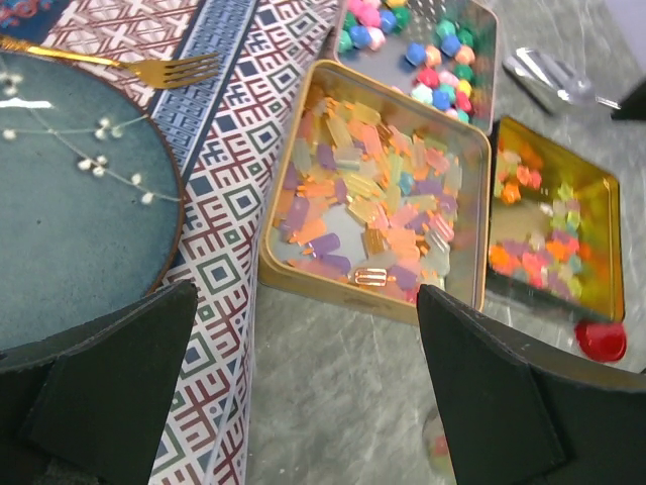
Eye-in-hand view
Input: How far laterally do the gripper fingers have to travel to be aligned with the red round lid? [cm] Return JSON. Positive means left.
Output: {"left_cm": -30.6}
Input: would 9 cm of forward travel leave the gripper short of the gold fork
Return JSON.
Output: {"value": true}
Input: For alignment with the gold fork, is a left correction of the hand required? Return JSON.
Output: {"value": true}
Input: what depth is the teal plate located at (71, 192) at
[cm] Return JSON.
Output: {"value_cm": 26.8}
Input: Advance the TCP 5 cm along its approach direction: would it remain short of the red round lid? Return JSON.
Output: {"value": true}
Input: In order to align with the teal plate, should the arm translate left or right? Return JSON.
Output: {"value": "left"}
